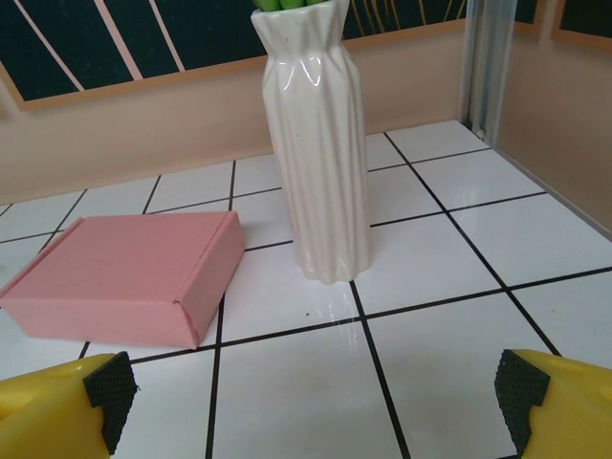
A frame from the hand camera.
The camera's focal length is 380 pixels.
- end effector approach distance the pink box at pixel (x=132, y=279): 14.8 cm
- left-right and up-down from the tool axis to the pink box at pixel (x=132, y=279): left 12.1 cm, then down 7.1 cm
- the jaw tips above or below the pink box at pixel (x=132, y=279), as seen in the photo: below
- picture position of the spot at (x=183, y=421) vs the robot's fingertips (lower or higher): lower
